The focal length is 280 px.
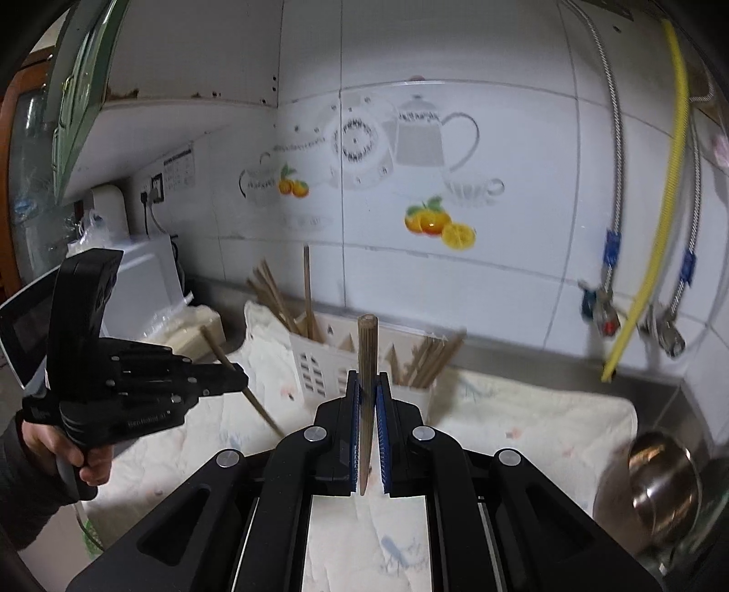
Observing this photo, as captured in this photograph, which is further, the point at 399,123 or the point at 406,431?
the point at 399,123

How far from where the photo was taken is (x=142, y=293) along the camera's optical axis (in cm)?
47.6

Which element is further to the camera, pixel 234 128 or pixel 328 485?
pixel 234 128

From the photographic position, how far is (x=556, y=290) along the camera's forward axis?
0.314m

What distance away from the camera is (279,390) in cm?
44.3

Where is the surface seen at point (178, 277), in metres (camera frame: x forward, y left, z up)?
(0.584, 0.461, 0.081)

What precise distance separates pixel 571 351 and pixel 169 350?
49.2cm

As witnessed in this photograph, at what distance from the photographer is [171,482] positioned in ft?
0.851

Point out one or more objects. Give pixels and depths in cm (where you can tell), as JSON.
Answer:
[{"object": "white appliance", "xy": [145, 282], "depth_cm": 48.1}, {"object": "steel pot", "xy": [660, 482]}, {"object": "holder", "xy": [319, 364], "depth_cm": 34.7}]

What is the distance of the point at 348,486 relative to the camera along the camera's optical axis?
6.6cm

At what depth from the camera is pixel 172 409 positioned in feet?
0.426

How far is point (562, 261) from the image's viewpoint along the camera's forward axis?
29.6 centimetres

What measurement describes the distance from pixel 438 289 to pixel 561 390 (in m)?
0.250

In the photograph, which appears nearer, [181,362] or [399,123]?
[181,362]

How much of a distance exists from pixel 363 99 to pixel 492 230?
0.257 meters

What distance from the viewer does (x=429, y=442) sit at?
73 millimetres

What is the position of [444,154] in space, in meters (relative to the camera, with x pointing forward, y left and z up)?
(0.309, -0.103, 0.199)

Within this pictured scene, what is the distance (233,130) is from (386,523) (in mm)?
675
